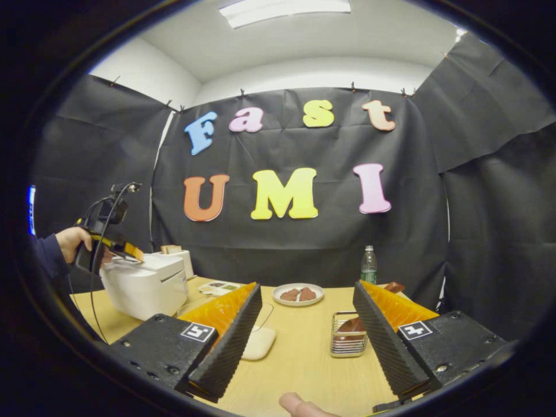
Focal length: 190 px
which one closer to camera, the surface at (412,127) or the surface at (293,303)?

surface at (293,303)

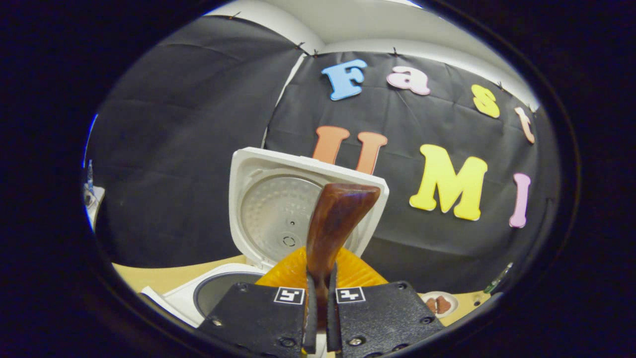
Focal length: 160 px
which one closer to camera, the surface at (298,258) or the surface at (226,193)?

surface at (298,258)

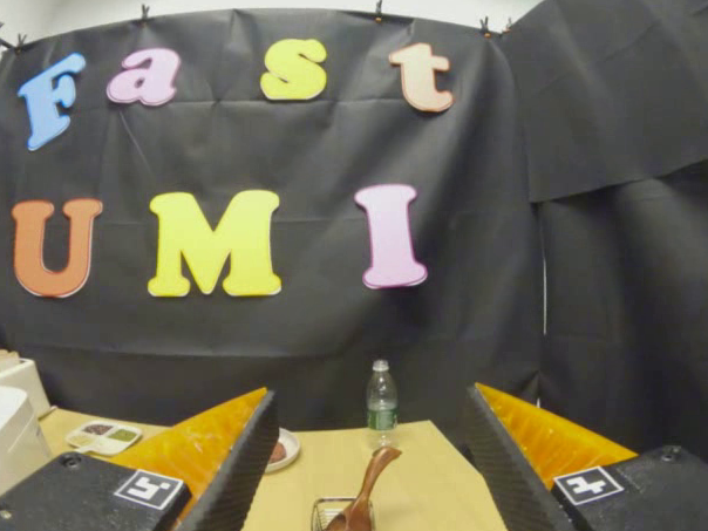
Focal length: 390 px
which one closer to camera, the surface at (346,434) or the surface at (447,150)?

surface at (346,434)

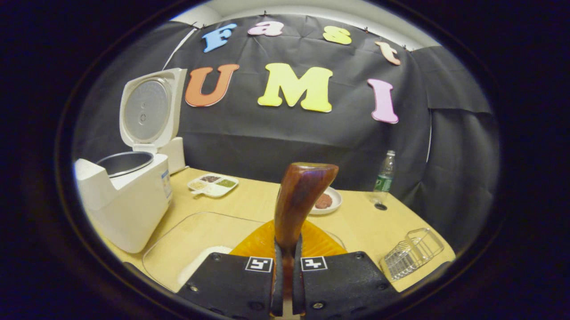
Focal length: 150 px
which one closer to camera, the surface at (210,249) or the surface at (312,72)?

surface at (210,249)

